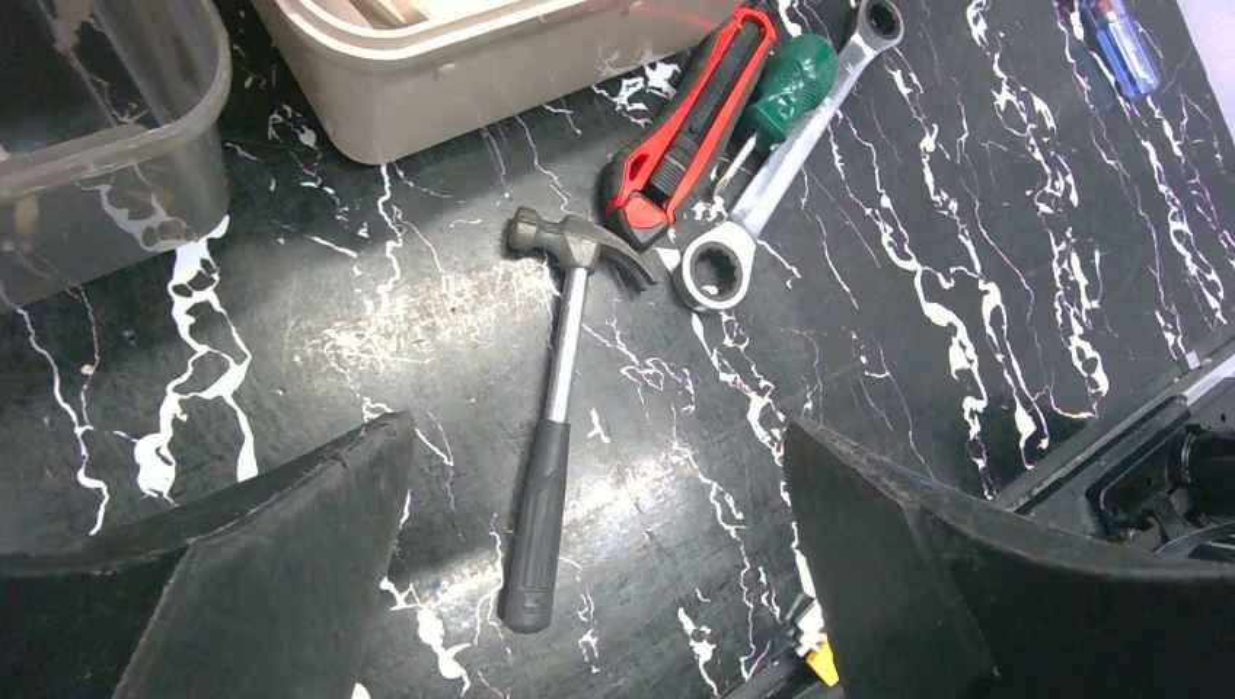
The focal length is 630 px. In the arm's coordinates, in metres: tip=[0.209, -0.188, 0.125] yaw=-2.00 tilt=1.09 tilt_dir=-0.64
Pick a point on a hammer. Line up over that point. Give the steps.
Hammer: pixel (573, 239)
Spot straight below the gripper: (493, 444)
Offset right in the image ≈ 0.028 m
Offset up in the image ≈ 0.084 m
Image right, in the arm's axes = (cos(yaw), sin(yaw)) = (cos(-2.00), sin(-2.00)) = (-0.416, -0.909)
Image up, in the arm's axes = (-sin(yaw), cos(yaw)) = (0.909, -0.416)
Move = offset right × image right + offset up × image up = 0.028 × (-0.416, -0.909) + 0.084 × (0.909, -0.416) = (0.065, -0.060) m
Goal = tip + move = (0.209, -0.188) + (0.065, -0.060) = (0.274, -0.248) m
Distance to move = √(0.065² + (-0.060)²) = 0.088 m
Lined up already (within 0.02 m)? 0.088 ≥ 0.02, so no
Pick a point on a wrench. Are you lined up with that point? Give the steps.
Wrench: pixel (723, 248)
Spot straight below the gripper: (493, 444)
Offset right in the image ≈ 0.102 m
Offset up in the image ≈ 0.092 m
Image right, in the arm's axes = (cos(yaw), sin(yaw)) = (cos(-2.00), sin(-2.00)) = (-0.416, -0.909)
Image up, in the arm's axes = (-sin(yaw), cos(yaw)) = (0.909, -0.416)
Move = offset right × image right + offset up × image up = 0.102 × (-0.416, -0.909) + 0.092 × (0.909, -0.416) = (0.041, -0.131) m
Goal = tip + move = (0.209, -0.188) + (0.041, -0.131) = (0.250, -0.319) m
Distance to move = √(0.041² + (-0.131)²) = 0.137 m
Lined up (within 0.02 m)? 0.137 ≥ 0.02, so no
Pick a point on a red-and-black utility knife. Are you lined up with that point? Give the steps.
Red-and-black utility knife: pixel (657, 168)
Spot straight below the gripper: (493, 444)
Offset right in the image ≈ 0.065 m
Offset up in the image ≈ 0.121 m
Image right, in the arm's axes = (cos(yaw), sin(yaw)) = (cos(-2.00), sin(-2.00)) = (-0.416, -0.909)
Image up, in the arm's axes = (-sin(yaw), cos(yaw)) = (0.909, -0.416)
Move = offset right × image right + offset up × image up = 0.065 × (-0.416, -0.909) + 0.121 × (0.909, -0.416) = (0.083, -0.109) m
Goal = tip + move = (0.209, -0.188) + (0.083, -0.109) = (0.292, -0.297) m
Distance to move = √(0.083² + (-0.109)²) = 0.137 m
Lined up (within 0.02 m)? 0.137 ≥ 0.02, so no
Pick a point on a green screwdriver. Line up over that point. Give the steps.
Green screwdriver: pixel (800, 76)
Spot straight below the gripper: (493, 444)
Offset right in the image ≈ 0.135 m
Offset up in the image ≈ 0.175 m
Image right, in the arm's axes = (cos(yaw), sin(yaw)) = (cos(-2.00), sin(-2.00)) = (-0.416, -0.909)
Image up, in the arm's axes = (-sin(yaw), cos(yaw)) = (0.909, -0.416)
Move = offset right × image right + offset up × image up = 0.135 × (-0.416, -0.909) + 0.175 × (0.909, -0.416) = (0.103, -0.196) m
Goal = tip + move = (0.209, -0.188) + (0.103, -0.196) = (0.312, -0.384) m
Distance to move = √(0.103² + (-0.196)²) = 0.221 m
Lined up already (within 0.02 m)? 0.221 ≥ 0.02, so no
